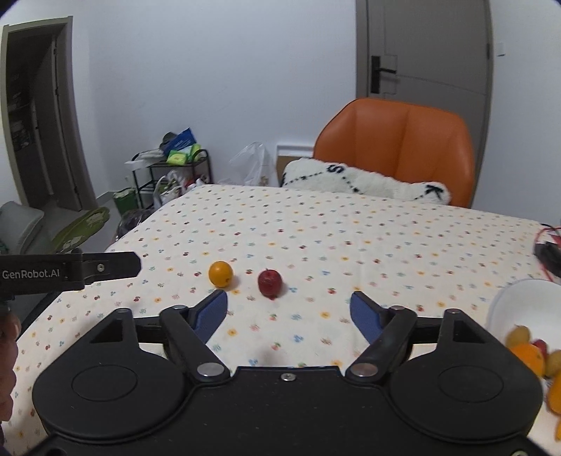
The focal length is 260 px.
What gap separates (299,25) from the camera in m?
1.22

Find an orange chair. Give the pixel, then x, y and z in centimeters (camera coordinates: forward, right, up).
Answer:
(396,147), at (69.4, 31.5, 24.8)

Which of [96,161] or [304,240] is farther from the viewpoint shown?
[96,161]

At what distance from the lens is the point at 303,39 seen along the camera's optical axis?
1.26 m

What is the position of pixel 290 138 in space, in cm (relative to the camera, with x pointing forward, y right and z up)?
(161.6, 0.9, 60.3)

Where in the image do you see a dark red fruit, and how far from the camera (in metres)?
(270, 282), 0.239 metres

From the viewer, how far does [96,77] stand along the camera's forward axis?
5.322 ft

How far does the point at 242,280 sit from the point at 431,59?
1.62 meters

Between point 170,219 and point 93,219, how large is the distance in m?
2.24

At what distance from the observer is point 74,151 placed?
1795 mm

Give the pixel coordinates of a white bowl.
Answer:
(526, 305)

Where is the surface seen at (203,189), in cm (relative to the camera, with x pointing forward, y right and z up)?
(48.0, -16.4, 8.2)

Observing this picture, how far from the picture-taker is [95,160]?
2039 mm

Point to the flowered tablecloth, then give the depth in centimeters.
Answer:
[351, 239], 32.6 centimeters

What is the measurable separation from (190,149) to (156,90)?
2.037ft

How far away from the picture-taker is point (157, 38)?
138.2cm

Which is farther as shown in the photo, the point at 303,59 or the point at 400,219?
the point at 303,59

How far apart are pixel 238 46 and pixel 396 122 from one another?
127.9 cm

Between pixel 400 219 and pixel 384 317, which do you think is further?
pixel 400 219

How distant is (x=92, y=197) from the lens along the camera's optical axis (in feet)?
6.72

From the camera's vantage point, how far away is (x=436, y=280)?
250mm

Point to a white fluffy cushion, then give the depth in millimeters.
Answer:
(365, 182), 660 millimeters
